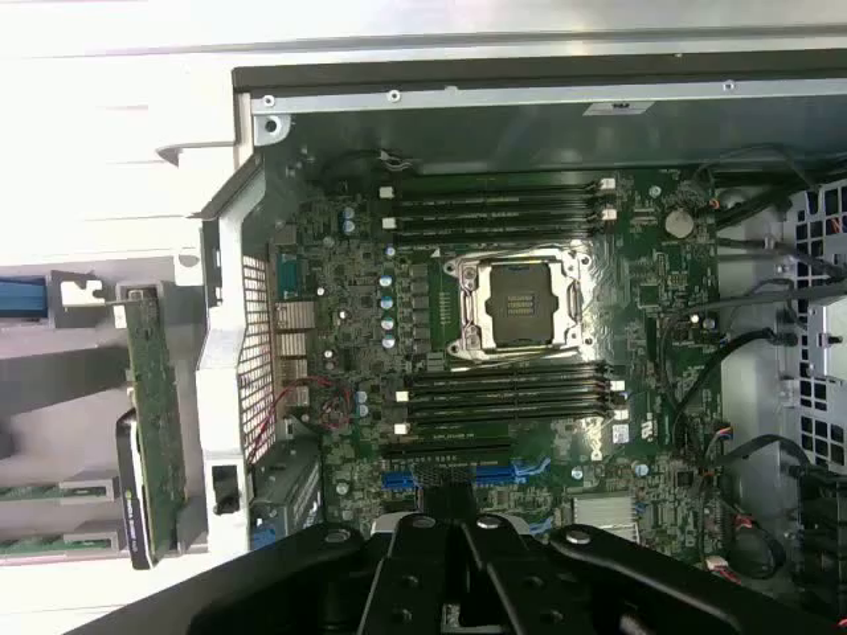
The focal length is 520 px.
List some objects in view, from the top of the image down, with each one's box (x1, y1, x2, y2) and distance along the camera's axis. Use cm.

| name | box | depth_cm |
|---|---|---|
| green circuit board | [270, 169, 717, 562] | 35.7 |
| blue plastic part | [277, 253, 300, 300] | 34.8 |
| green circuit board | [124, 294, 185, 558] | 31.3 |
| blue plastic part | [515, 458, 551, 476] | 35.5 |
| green circuit board | [0, 483, 110, 503] | 36.1 |
| blue plastic part | [250, 524, 278, 550] | 24.1 |
| green circuit board | [0, 534, 114, 558] | 36.1 |

